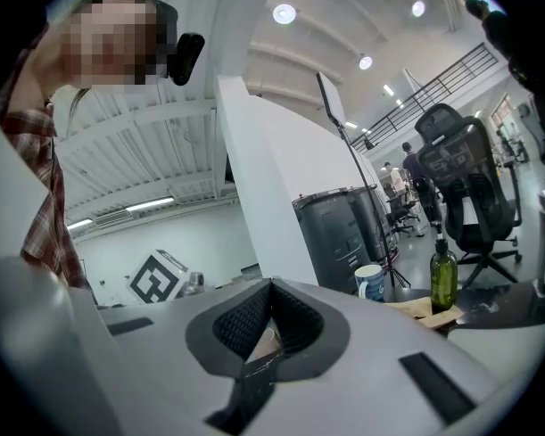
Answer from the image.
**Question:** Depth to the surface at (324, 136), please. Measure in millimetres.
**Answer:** Looks like 2662mm.

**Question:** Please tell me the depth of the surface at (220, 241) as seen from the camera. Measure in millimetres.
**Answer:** Roughly 4041mm from the viewpoint.

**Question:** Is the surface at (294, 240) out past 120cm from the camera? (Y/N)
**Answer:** N

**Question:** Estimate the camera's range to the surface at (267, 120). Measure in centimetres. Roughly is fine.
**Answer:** It's 211cm away.

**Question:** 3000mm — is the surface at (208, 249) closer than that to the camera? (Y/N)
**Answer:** N

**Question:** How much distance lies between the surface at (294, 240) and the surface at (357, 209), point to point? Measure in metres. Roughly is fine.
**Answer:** About 1.22m, straight-line.

